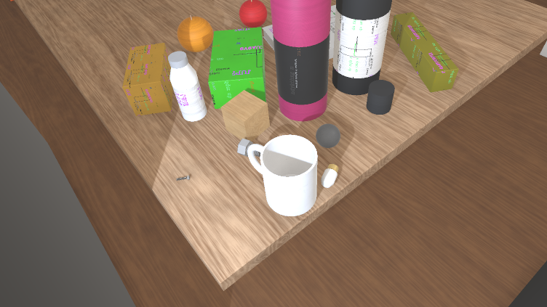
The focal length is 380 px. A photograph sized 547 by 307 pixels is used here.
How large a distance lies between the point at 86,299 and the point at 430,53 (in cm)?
77.4

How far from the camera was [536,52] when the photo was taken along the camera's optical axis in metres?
1.880

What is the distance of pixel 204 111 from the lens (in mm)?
700

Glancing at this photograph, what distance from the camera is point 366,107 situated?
2.249 feet

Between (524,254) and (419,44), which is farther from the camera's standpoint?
(524,254)

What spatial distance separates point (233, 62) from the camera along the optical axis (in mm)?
697

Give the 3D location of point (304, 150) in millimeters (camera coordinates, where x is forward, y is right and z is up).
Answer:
(545, 44, 5)

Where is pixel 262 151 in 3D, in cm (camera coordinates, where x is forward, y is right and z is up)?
(51.9, -1.4, 0.3)

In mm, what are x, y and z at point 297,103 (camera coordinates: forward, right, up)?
(646, 41, 85)

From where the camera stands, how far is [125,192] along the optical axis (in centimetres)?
151.3

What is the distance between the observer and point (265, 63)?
79.5cm

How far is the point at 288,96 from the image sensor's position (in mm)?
643

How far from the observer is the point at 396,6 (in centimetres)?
90.1

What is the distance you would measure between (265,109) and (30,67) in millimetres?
2037

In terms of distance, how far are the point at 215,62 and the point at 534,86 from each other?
1.649 meters

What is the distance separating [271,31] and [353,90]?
24.6 centimetres

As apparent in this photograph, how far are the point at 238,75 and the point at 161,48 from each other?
0.179 metres

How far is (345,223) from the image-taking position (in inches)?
53.32

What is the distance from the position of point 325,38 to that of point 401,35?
0.286m
